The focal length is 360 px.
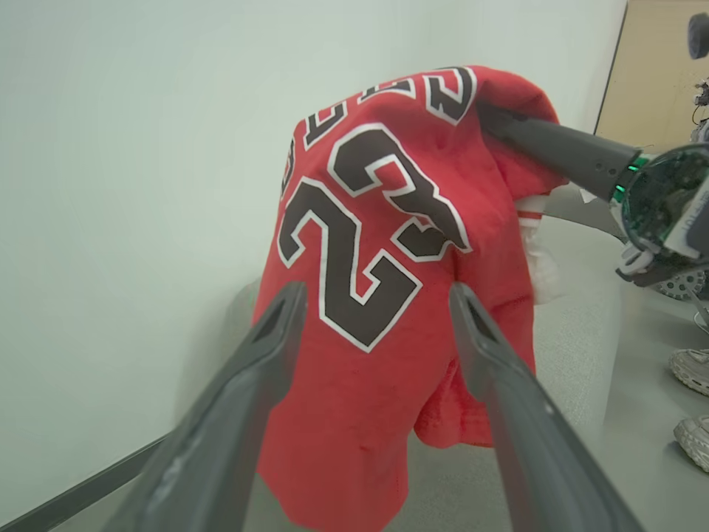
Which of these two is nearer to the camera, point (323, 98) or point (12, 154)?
point (12, 154)

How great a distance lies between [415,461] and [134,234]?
0.47 m

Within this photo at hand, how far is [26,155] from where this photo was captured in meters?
0.40

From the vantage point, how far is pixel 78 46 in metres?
0.40

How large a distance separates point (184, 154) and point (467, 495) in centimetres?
56.6

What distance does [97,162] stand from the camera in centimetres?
45.0

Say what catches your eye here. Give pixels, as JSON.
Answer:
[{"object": "jersey", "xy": [379, 222]}]

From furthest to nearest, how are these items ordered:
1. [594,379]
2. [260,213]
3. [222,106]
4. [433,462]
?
1. [260,213]
2. [222,106]
3. [594,379]
4. [433,462]

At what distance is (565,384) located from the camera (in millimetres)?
394

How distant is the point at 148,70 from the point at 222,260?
0.958ft

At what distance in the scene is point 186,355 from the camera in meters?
0.63

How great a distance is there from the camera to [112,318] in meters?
0.52

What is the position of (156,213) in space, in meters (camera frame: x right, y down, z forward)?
(-0.281, -0.074, 0.522)

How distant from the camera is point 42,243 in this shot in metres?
0.43

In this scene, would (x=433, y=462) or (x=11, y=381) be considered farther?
(x=11, y=381)

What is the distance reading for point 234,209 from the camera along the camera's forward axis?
0.61 m

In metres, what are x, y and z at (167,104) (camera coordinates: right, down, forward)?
(-0.249, -0.215, 0.489)

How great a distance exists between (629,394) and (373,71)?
994 millimetres
